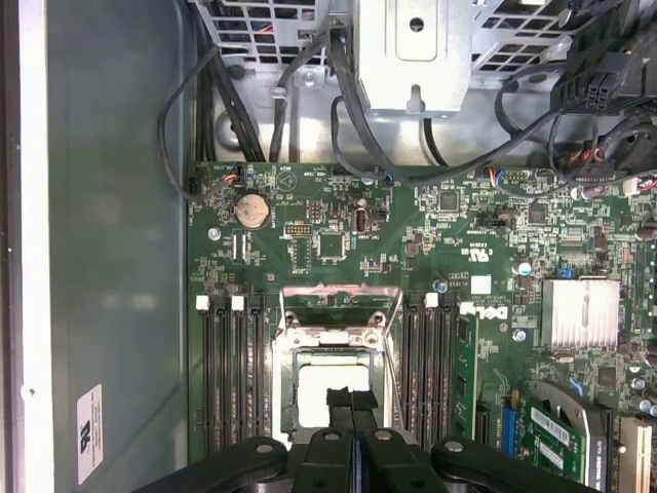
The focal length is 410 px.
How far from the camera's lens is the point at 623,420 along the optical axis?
10.55 inches

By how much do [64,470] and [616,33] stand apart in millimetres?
280

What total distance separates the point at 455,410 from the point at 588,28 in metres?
0.224

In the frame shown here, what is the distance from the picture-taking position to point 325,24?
0.205m

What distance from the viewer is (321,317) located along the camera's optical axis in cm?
25.9

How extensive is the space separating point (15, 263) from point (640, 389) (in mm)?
348

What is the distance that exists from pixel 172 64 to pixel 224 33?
0.117 feet

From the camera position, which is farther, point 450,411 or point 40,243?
point 450,411

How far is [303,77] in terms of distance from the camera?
0.863ft

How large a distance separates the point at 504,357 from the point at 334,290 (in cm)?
12.2

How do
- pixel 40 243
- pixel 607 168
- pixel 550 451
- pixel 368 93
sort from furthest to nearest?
pixel 607 168
pixel 550 451
pixel 368 93
pixel 40 243

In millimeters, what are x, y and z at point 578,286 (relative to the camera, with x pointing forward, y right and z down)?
(257, 160, 22)

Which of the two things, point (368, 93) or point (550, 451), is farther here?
point (550, 451)

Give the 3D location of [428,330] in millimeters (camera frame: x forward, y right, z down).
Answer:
(260, 64, 50)

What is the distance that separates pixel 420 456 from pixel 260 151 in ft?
0.691

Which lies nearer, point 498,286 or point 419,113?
point 419,113

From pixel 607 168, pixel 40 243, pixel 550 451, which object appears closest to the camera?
pixel 40 243

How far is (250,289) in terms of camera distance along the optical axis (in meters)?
0.256

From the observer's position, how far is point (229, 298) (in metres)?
0.245

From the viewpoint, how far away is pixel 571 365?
268 millimetres

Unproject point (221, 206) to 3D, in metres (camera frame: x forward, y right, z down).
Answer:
(0.253, -0.067, -0.028)

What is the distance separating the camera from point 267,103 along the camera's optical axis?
269 millimetres

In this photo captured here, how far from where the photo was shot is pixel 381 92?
0.172 m
